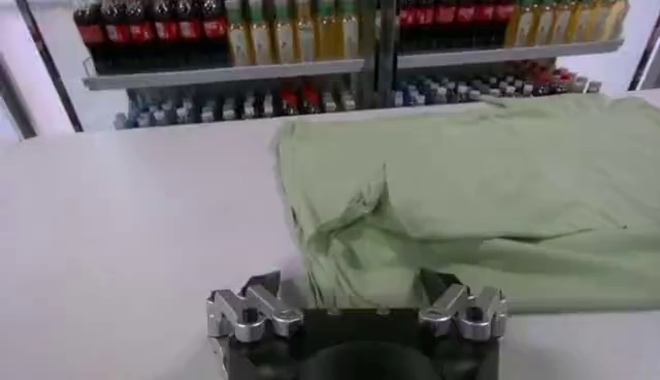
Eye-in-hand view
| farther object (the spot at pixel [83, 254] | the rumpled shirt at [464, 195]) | the rumpled shirt at [464, 195] |
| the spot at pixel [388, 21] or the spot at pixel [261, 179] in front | the spot at pixel [261, 179] |
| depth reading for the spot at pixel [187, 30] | 1025 millimeters |
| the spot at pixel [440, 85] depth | 1342 millimeters |
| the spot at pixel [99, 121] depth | 1512 millimeters |
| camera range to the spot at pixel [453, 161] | 371 millimeters |
